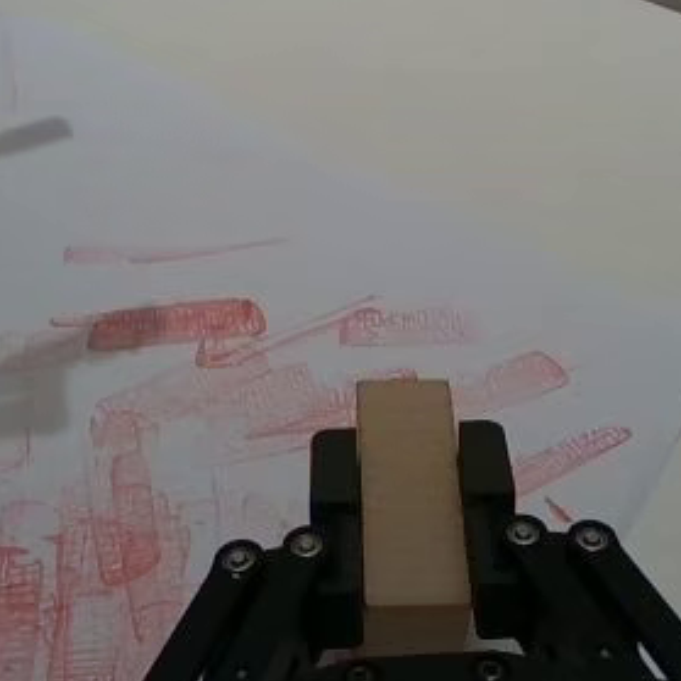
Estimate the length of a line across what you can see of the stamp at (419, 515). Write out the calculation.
Physical size ≈ 1.7 cm
Edge pixels: (359, 517), (461, 514)
Size in pixels = √((461 − 359)² + (517 − 514)²) = 102 px
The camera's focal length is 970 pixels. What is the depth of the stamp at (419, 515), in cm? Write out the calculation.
Depth = focal length × physical size / size in pixels = 970 × 1.7 / 102 = 16.2 cm
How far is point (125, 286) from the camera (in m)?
0.237
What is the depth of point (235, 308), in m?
0.233
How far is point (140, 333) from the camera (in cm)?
22.6
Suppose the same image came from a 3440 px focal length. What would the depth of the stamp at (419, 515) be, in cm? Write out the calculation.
Depth = focal length × physical size / size in pixels = 3440 × 1.7 / 102 = 57.3 cm
